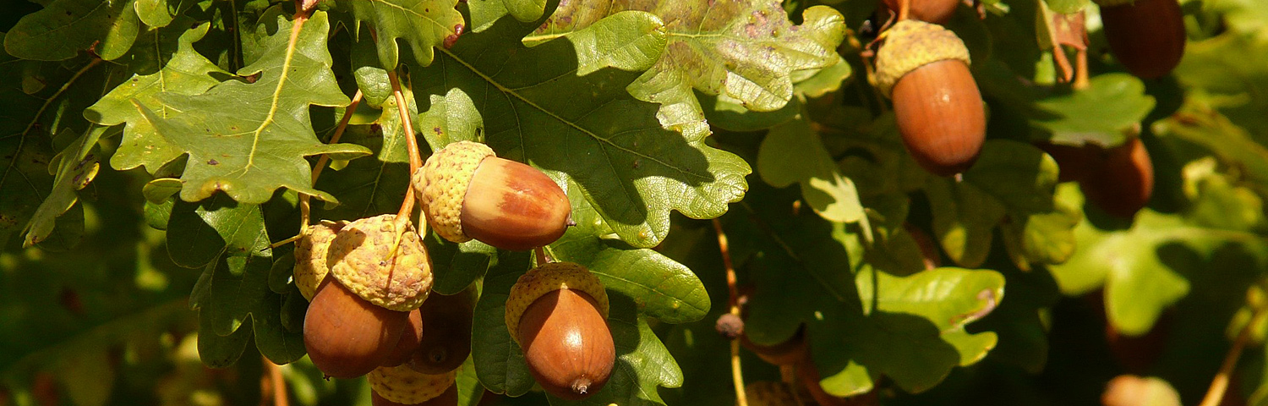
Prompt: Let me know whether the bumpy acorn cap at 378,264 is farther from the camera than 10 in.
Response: no

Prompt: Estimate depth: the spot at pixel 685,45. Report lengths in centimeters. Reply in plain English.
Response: The camera sees the spot at pixel 685,45 at a depth of 25.2 cm.

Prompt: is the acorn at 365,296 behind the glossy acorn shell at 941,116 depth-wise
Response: no

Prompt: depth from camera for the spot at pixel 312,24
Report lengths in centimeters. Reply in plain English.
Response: The distance between the lens and the spot at pixel 312,24 is 23.3 cm.

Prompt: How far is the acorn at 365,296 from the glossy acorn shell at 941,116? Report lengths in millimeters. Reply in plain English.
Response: distance from the acorn at 365,296 to the glossy acorn shell at 941,116 is roughly 122 mm

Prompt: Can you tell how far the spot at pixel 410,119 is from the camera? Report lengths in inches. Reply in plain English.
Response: The estimated depth of the spot at pixel 410,119 from the camera is 9.1 in.

